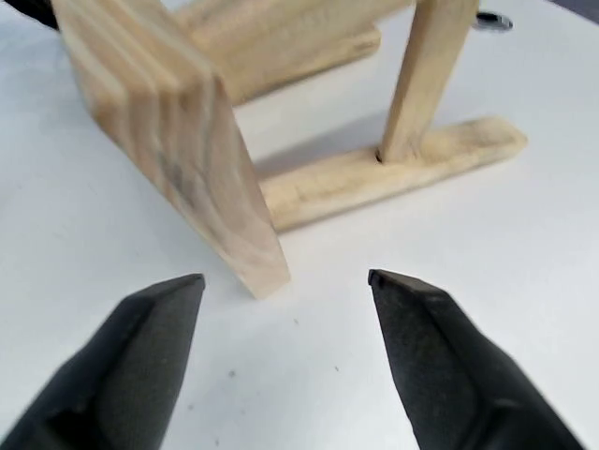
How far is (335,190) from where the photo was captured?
207 millimetres

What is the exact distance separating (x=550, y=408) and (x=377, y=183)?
172 millimetres

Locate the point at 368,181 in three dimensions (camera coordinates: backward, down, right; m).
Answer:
(-0.209, -0.047, 0.053)

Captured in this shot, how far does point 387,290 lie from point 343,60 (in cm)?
30.0

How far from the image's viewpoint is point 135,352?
6.1cm

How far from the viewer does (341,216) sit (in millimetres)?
212

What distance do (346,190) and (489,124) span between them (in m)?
0.13

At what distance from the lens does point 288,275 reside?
179 mm

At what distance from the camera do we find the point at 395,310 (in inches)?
3.33

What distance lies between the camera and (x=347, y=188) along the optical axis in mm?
207

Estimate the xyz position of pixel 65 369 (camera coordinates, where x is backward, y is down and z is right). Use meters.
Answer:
(-0.056, 0.025, -0.046)

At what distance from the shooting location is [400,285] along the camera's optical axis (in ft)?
0.27

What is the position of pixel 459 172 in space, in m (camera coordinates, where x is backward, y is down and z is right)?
(-0.219, -0.056, 0.125)

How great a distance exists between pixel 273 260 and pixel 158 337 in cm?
8.9

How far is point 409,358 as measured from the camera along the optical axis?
0.07 m

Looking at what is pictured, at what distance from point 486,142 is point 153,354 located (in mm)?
258

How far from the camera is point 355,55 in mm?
304

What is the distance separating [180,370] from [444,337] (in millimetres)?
72
